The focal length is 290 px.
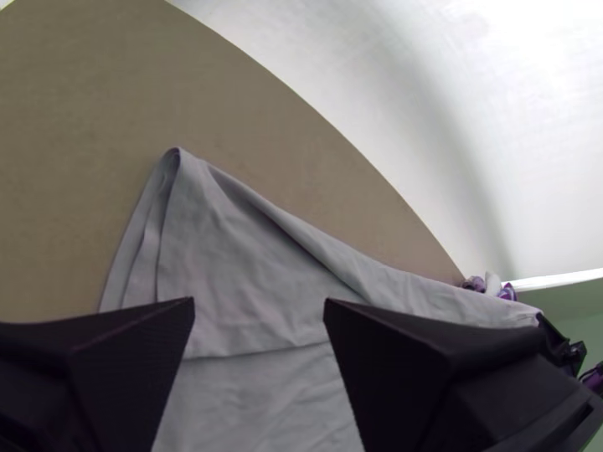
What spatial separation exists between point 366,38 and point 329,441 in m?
0.487

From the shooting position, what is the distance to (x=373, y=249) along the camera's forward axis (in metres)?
0.382

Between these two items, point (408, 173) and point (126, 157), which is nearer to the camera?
point (126, 157)

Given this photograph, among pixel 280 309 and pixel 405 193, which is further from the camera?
pixel 405 193

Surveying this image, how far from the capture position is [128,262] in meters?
0.169

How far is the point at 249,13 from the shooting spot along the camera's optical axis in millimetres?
307

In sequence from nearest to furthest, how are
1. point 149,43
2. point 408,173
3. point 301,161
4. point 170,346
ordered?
point 170,346
point 149,43
point 301,161
point 408,173

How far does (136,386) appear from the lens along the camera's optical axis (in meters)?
0.056

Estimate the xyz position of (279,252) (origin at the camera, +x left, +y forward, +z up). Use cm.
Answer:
(2.0, 26.7, -2.4)

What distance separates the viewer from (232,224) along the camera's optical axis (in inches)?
9.28

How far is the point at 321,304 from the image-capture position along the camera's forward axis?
0.931 feet

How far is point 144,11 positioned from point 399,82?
13.61 inches

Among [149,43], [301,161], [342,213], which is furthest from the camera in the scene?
[342,213]

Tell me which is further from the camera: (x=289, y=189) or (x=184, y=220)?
(x=289, y=189)

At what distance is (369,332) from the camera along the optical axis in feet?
0.245

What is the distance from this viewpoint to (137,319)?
0.198ft

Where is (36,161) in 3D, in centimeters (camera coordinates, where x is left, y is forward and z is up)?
(17.9, 13.2, 4.7)

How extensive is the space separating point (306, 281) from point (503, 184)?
495 millimetres

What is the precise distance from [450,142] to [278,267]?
388mm

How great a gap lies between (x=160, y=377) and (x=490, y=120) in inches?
20.27

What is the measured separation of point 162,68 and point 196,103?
1.94 inches

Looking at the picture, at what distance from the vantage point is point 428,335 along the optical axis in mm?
58

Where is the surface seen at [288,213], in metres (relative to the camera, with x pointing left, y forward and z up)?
(0.013, 0.282, 0.012)
